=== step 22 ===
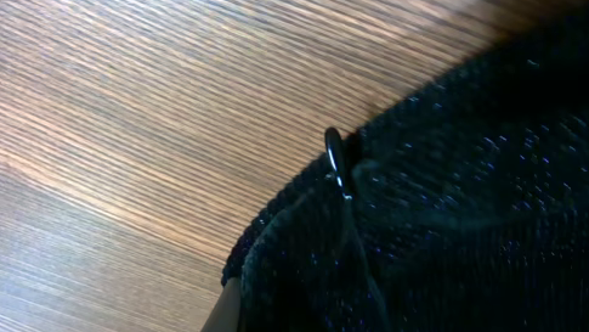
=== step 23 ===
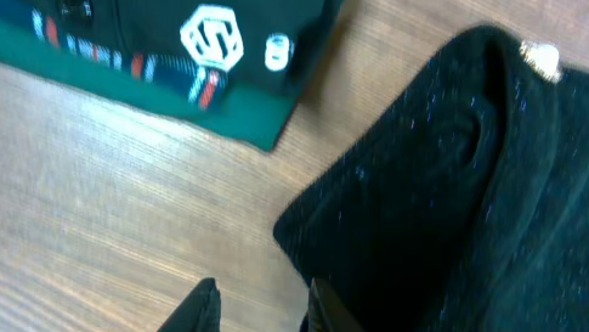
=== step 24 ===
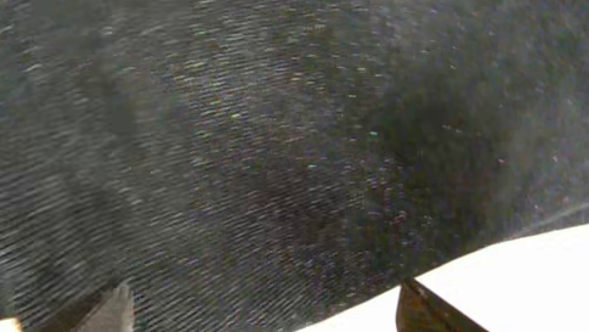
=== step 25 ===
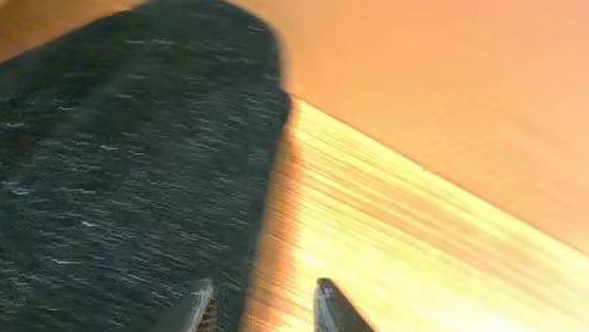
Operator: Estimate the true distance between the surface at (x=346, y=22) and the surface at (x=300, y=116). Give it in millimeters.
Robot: About 144 millimetres.
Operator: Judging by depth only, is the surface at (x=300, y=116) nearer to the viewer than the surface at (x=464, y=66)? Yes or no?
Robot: No.
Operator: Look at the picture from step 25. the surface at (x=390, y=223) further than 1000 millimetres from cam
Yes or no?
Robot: No.
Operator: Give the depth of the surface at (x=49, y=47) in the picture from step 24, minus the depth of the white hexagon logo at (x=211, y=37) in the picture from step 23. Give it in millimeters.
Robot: 70 millimetres.
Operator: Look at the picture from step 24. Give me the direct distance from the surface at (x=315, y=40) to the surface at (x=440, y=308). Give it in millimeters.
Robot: About 216 millimetres.
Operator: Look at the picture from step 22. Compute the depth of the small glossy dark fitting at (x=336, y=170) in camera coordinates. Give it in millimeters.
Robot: About 118 millimetres.
